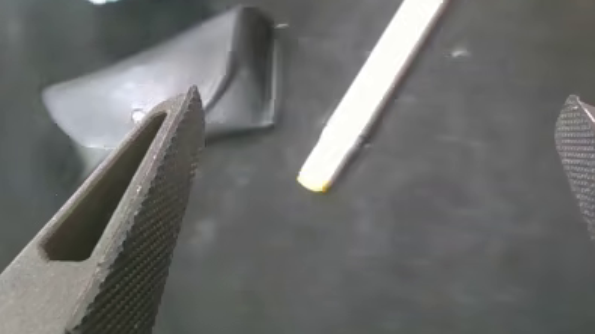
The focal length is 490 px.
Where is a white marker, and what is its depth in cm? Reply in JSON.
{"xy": [401, 39], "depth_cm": 26.6}
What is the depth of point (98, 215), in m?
0.09
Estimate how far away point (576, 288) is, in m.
0.21
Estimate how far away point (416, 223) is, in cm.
24.7
